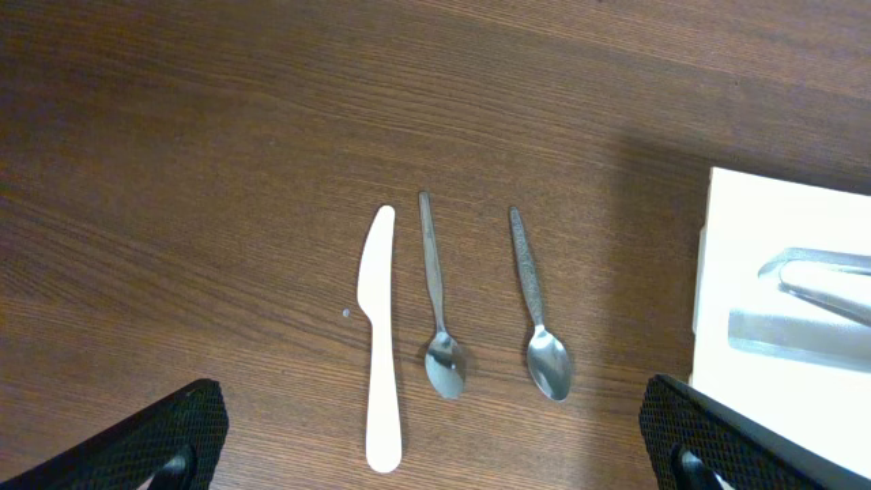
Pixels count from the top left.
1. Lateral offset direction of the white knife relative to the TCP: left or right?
Left.
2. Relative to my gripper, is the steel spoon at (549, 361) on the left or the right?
Right.
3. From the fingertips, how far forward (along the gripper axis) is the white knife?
Approx. 19.1 cm.
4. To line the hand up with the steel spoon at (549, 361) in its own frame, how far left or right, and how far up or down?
Right: 7.6 cm / down: 12.8 cm.
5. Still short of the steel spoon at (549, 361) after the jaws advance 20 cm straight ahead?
No.
